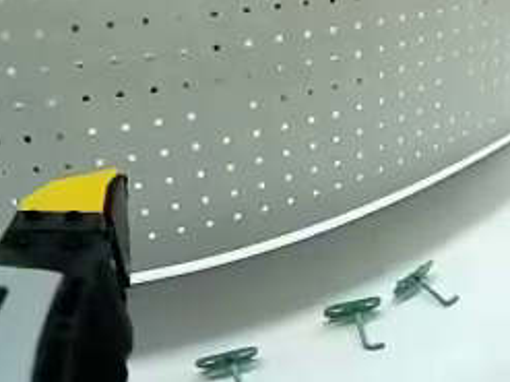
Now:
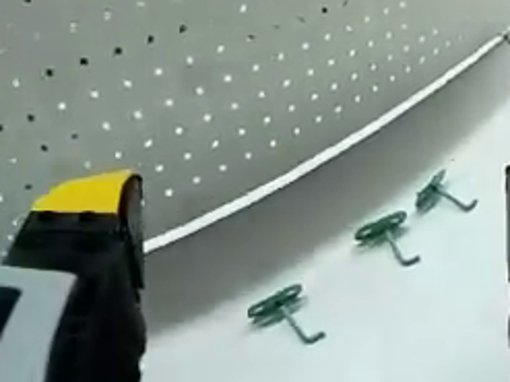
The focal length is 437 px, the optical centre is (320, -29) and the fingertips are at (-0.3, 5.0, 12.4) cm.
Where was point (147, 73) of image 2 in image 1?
[147, 120]
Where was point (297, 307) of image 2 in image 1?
[249, 368]
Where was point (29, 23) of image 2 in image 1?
[40, 55]
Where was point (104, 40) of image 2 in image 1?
[108, 83]
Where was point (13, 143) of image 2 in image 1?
[8, 159]
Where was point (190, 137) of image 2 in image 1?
[180, 188]
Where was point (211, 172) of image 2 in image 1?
[197, 225]
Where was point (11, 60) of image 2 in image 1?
[18, 85]
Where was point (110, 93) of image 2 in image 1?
[107, 133]
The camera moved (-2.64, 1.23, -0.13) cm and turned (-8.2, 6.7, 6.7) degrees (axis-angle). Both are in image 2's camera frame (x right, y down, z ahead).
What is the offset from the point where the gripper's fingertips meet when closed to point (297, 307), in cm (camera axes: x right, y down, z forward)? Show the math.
Same point in image 1: (249, 368)
Lens distortion: large, but it mostly cancels out here
With the camera's turn undone = (249, 368) rotated by (8.2, -6.7, -6.7) degrees = (246, 280)
Shift in x = 246 - 297 = -51 px
Pixels from centre = 246 - 320 = -74 px
Depth = (focal length · move right - pixels from centre · move ahead) / shift = (437 · (-2.64) - (-74) · (-0.13)) / (-51) = (-1153.68 - 9.62) / (-51) = -1163.3 / (-51) = 22.8 cm
Right of the camera ≈ -1.5 cm
Down from the camera ≈ 22.4 cm
Offset = (right, down, depth) - fingertips = (-1.5, 22.4, 22.8) - (-0.3, 5.0, 12.4) = (-1.2, 17.4, 10.4) cm
Between the fingers? no
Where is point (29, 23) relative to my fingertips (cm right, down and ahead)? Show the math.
Same point in image 1: (40, 55)
Lens distortion: large, but it mostly cancels out here
With the camera's turn undone = (40, 55) rotated by (8.2, -6.7, -6.7) degrees = (-21, 33)
Shift in x = -21 - 29 = -50 px
Pixels from centre = -21 - 320 = -341 px
Depth = (focal length · move right - pixels from centre · move ahead) / shift = (437 · (-2.64) - (-341) · (-0.13)) / (-50) = (-1153.68 - 44.33) / (-50) = -1198.01 / (-50) = 24.0 cm
Right of the camera ≈ -19.1 cm
Down from the camera ≈ 3.4 cm
Offset = (right, down, depth) - fingertips = (-19.1, 3.4, 24.0) - (-0.3, 5.0, 12.4) = (-18.8, -1.6, 11.6) cm
Between the fingers? no
